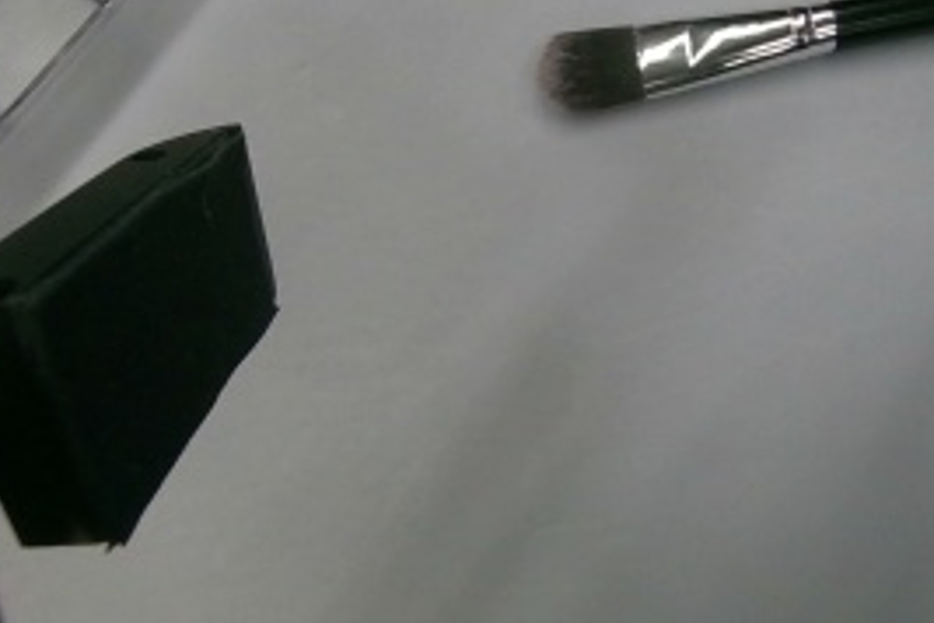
(1) Which way should the camera turn, right or left, for the silver ferrule to still be visible after whatever is at the centre of the current view has left the frame?
Solution: right
(2) Which of the image's two halves, right or left, should you print if you want the silver ferrule out of the print?
Solution: left
